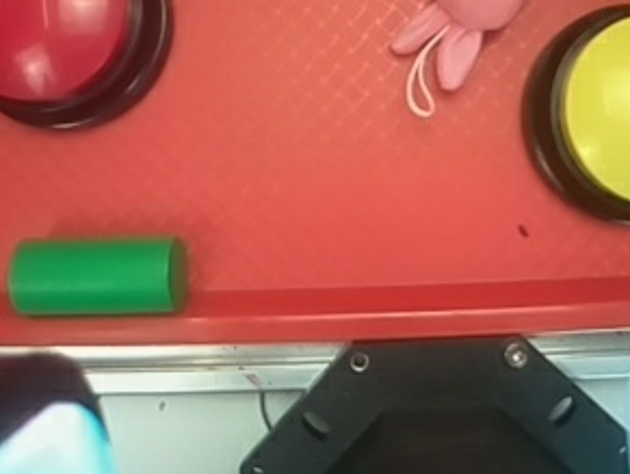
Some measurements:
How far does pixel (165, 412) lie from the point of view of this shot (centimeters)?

That's 30.1 cm.

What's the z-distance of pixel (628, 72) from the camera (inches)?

Its depth is about 9.6 in.

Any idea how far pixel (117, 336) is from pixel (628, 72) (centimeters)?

They're about 21.4 cm apart.

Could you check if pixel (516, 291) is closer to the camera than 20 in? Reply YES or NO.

YES

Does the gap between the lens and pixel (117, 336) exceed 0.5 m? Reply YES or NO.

NO

